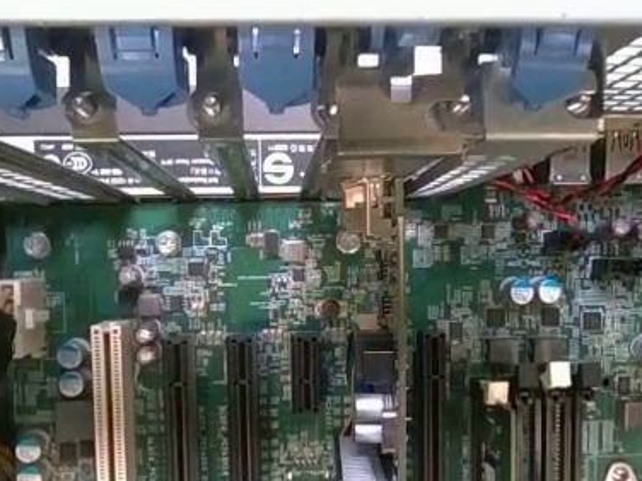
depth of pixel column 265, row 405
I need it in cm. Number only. 21.7
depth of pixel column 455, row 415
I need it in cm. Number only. 22.1
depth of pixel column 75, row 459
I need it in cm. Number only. 21.1
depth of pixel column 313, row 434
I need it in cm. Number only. 21.8
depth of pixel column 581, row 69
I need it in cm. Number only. 10.2
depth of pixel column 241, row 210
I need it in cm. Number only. 21.9
